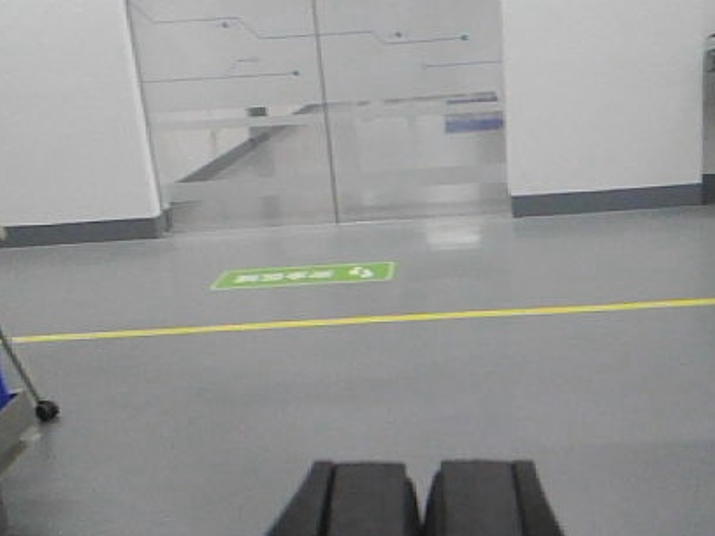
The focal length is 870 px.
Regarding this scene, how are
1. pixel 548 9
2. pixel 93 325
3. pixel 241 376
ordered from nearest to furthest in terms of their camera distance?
1. pixel 241 376
2. pixel 93 325
3. pixel 548 9

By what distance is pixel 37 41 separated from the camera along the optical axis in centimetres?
416.3

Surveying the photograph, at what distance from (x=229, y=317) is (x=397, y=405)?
1038 mm

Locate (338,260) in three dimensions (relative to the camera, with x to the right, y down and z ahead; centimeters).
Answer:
(-8.4, -2.9, 375.9)

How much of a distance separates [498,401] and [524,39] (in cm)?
237.6

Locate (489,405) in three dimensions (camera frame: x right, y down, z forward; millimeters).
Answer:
(343, 358, 2252)

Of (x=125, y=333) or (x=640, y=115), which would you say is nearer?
(x=125, y=333)

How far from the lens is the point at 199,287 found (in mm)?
3541

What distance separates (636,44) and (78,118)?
2675 millimetres

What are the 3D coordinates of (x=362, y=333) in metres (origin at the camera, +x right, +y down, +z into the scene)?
(0.017, 0.215, 2.866)

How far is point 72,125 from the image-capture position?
424.5 centimetres

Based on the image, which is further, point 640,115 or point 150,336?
point 640,115

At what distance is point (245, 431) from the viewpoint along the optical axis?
2.24 meters

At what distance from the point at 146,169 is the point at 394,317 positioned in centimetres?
183.8

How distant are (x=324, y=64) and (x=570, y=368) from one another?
230.8cm

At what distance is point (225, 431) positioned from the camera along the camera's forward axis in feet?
7.38

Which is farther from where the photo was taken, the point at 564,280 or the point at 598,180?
the point at 598,180

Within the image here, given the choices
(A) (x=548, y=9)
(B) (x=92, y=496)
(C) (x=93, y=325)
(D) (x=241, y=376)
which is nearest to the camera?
(B) (x=92, y=496)

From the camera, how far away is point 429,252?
377.2 cm

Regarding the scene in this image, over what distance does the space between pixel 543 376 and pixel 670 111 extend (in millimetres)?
2282

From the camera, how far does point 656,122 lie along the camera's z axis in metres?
4.17

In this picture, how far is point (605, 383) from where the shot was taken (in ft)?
7.62

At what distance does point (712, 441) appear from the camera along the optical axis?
196.3 cm
